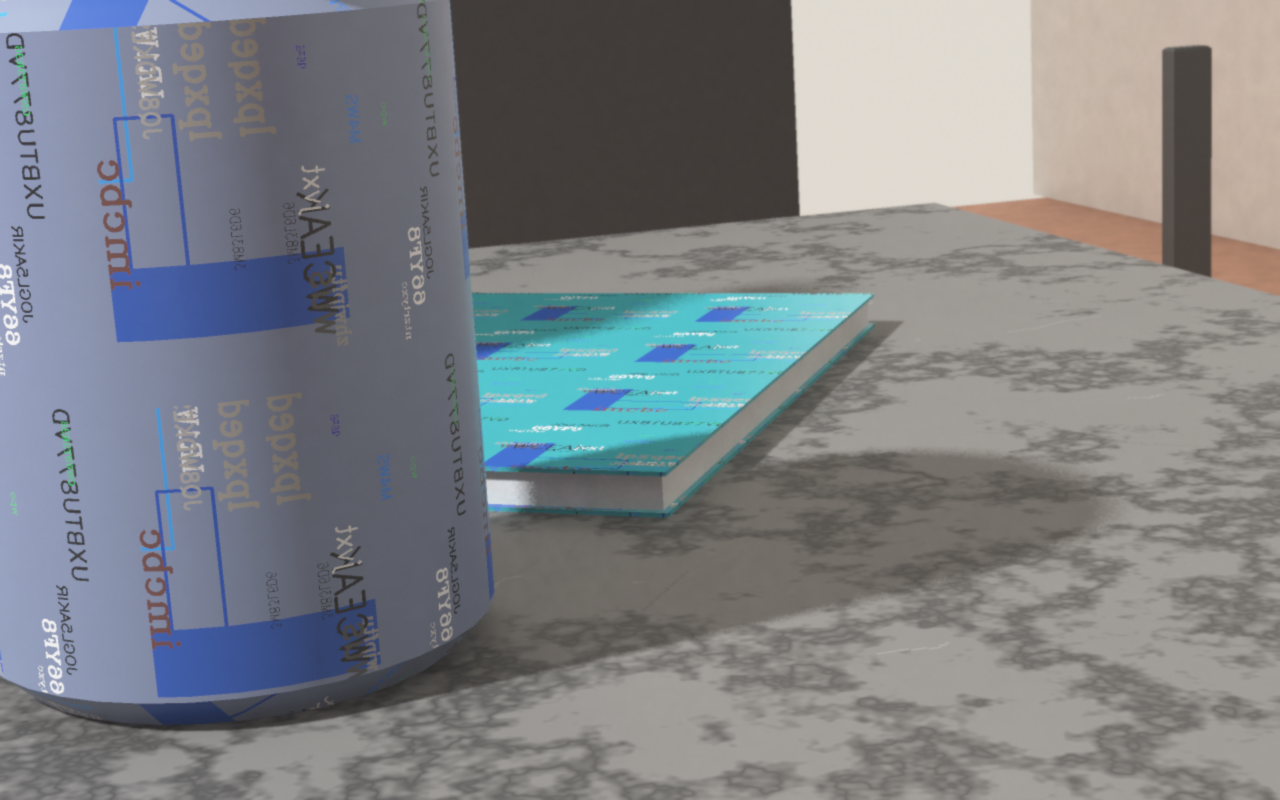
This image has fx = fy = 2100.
1. Which is closer to where the photo was taken from, the spot at pixel [533, 28] or the spot at pixel [1, 49]?
Options: the spot at pixel [533, 28] | the spot at pixel [1, 49]
the spot at pixel [1, 49]
2. 200 mm — is the spot at pixel [253, 129] closer than that to the camera?
Options: Yes | No
No
3. Looking from the camera, how much further away is the spot at pixel [768, 450] than the spot at pixel [416, 83]?
Options: 93 mm | 153 mm
153 mm
4. Depth of the spot at pixel [79, 74] from the viewer?
Options: 145 mm | 99 mm | 212 mm | 310 mm
310 mm
5. Roughly how far is the spot at pixel [79, 74] from the spot at pixel [416, 83] in the actual scene?
Options: 97 mm | 53 mm
53 mm
6. Could you tell me how far apart the spot at pixel [253, 129] and the spot at pixel [768, 450] really are?
Options: 521 mm | 324 mm | 201 mm
201 mm
7. Work out how far the spot at pixel [1, 49] is from the spot at pixel [392, 761].
Options: 121 mm | 61 mm
121 mm
